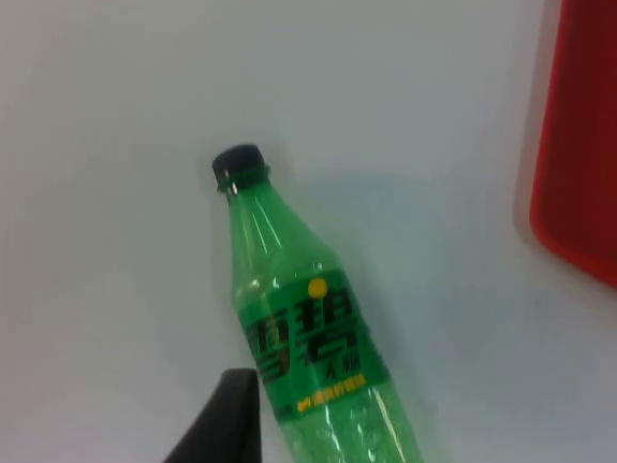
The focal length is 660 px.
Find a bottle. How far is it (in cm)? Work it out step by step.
Pixel: (332, 393)
Opposite edges: (250, 345), (356, 302)
Size in pixels = sqrt((356 - 250)^2 + (345 - 302)^2) = 114 px
Actual size: about 5.9 cm
Depth = focal length * actual size / size in pixels = 660 * 5.9 / 114 = 34.2 cm
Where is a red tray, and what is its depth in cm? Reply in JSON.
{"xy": [575, 186], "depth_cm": 40.2}
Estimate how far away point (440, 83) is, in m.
0.422
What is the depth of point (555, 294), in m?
0.387
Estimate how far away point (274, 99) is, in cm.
41.3
